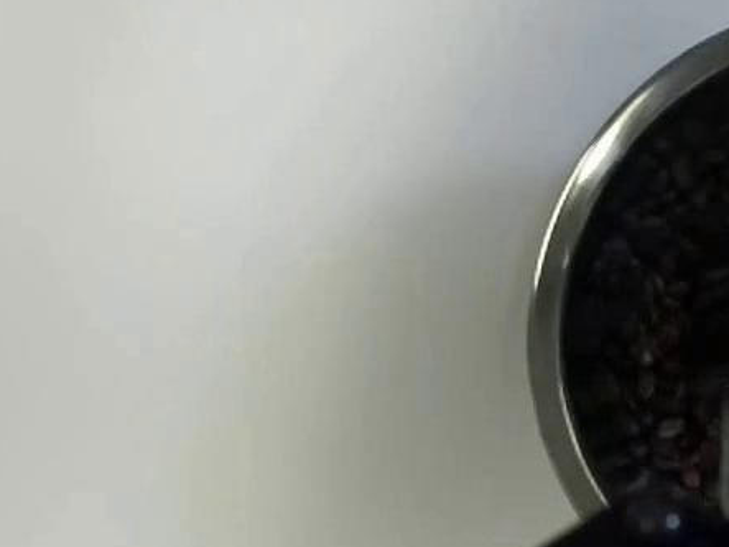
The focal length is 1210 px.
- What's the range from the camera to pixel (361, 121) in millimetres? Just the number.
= 427
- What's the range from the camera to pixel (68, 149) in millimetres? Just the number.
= 433
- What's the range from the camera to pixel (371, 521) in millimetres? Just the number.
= 443
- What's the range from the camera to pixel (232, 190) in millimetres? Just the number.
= 432
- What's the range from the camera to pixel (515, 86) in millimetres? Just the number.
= 422
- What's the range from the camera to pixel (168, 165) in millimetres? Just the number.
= 432
